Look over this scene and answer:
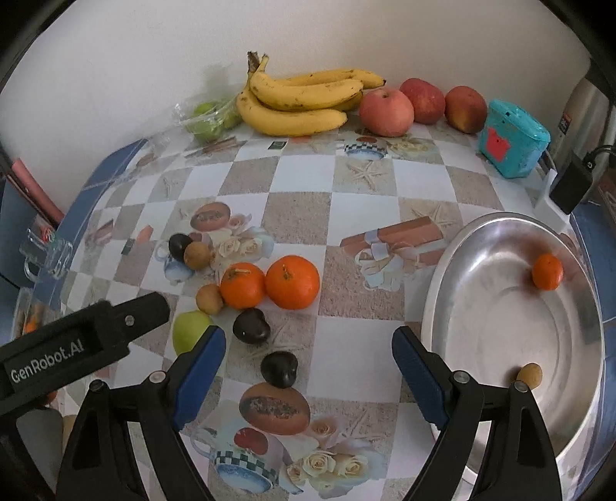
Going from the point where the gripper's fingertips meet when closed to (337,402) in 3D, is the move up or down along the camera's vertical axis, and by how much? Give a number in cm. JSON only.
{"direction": "down", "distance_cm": 5.9}

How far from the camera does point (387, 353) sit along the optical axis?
15.4 cm

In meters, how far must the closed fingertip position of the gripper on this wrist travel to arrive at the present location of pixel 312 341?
0.043

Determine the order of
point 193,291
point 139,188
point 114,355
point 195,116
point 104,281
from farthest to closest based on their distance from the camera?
point 195,116
point 139,188
point 104,281
point 193,291
point 114,355

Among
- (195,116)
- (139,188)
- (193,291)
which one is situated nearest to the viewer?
(193,291)

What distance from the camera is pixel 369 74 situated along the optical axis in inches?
9.65

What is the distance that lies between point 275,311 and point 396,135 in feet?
0.853

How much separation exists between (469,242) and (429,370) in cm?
12.8

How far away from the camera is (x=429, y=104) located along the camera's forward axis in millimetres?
242

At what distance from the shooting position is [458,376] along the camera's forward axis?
66 millimetres

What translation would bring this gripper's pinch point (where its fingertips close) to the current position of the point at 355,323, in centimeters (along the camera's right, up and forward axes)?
(3.5, -0.7, 3.9)

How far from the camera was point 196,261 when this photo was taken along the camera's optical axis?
197 mm

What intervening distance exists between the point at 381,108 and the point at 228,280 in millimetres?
256

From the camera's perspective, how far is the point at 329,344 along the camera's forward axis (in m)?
0.165

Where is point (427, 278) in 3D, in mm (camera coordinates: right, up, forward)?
(98, -10, 174)

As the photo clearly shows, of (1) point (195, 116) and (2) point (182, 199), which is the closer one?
(2) point (182, 199)

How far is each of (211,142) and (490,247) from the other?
1.327ft

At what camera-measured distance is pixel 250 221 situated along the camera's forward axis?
22.8 cm

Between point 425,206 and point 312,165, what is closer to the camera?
point 425,206

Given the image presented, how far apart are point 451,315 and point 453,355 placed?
31 mm

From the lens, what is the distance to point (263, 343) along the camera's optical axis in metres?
0.171

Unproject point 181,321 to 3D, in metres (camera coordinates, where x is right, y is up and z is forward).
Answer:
(-0.091, -0.041, 0.152)

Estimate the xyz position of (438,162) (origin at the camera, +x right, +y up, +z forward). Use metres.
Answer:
(0.157, 0.122, 0.231)

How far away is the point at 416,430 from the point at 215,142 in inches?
17.08

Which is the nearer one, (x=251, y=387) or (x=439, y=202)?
(x=251, y=387)

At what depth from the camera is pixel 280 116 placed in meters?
0.270

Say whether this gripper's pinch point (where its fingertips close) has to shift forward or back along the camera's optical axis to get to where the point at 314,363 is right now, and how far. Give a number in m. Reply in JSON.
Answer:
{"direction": "forward", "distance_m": 0.030}
